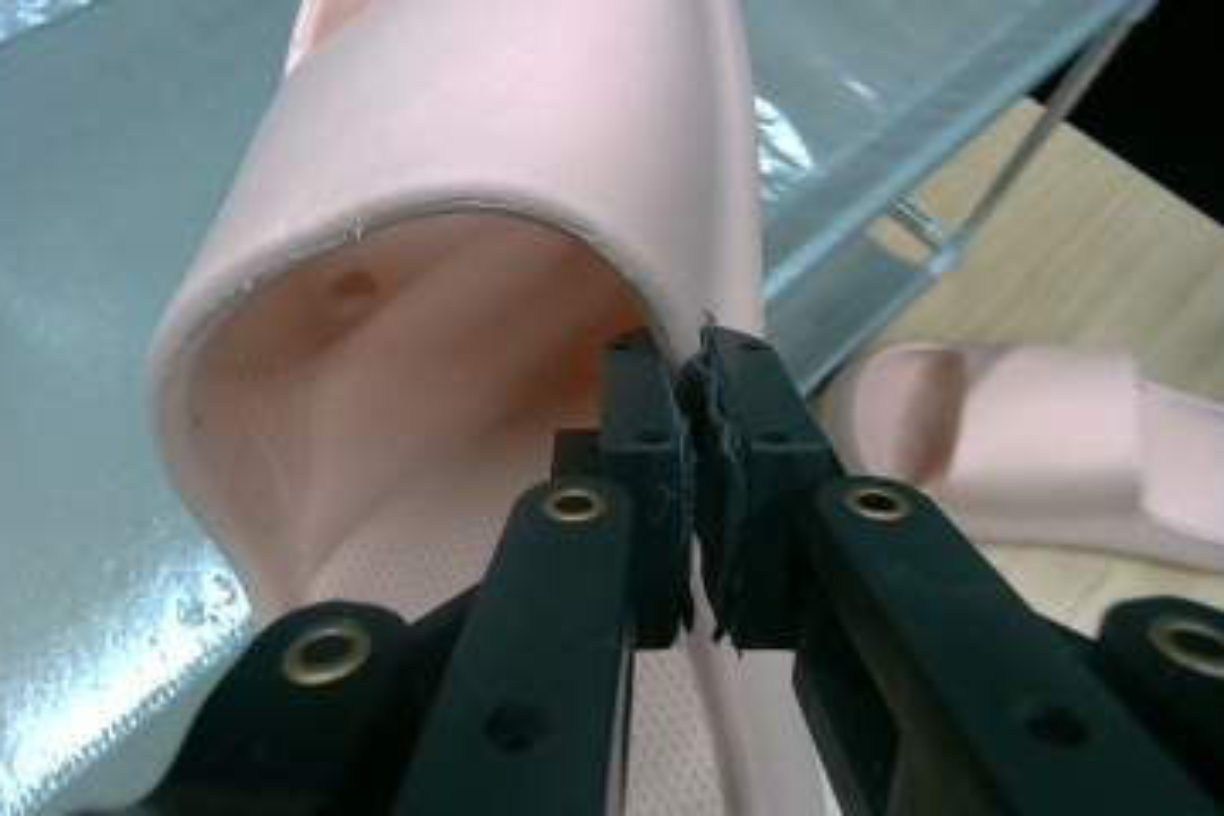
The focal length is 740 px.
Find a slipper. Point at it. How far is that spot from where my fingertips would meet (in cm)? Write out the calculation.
Where the fingertips would meet: pixel (661, 376), depth ≈ 10.8 cm
Slipper: pixel (1062, 450), depth ≈ 32.6 cm
Ahead = object depth − fingertip depth = 32.6 − 10.8 = 21.8 cm
Right of the fingertips ≈ 18.8 cm
Down from the fingertips ≈ 2.3 cm
Total distance = √(ahead² + right² + down²) = √(21.8² + 18.8² + 2.3²) = 28.9 cm
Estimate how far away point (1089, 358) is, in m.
0.34
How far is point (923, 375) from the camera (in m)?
0.39
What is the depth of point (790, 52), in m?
0.26
